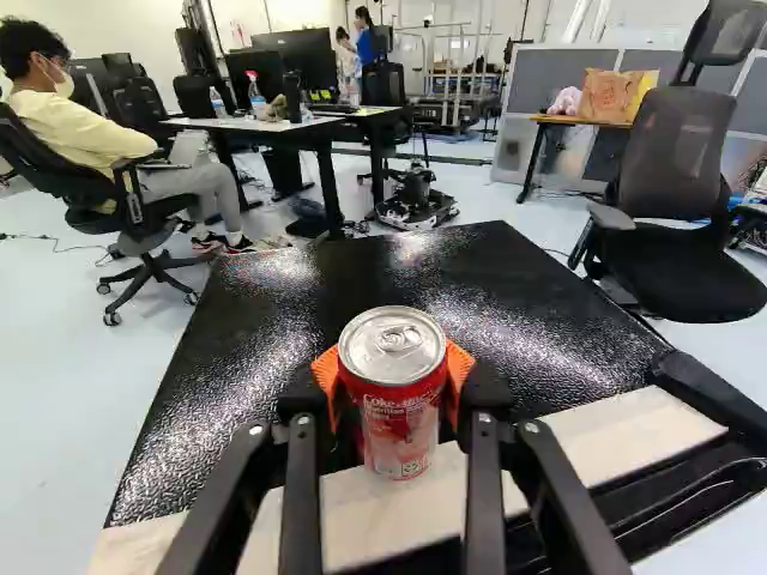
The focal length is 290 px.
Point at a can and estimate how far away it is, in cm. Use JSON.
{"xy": [392, 346], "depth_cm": 13.9}
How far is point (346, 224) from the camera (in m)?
2.343
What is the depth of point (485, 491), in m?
0.096
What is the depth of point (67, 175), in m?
1.079
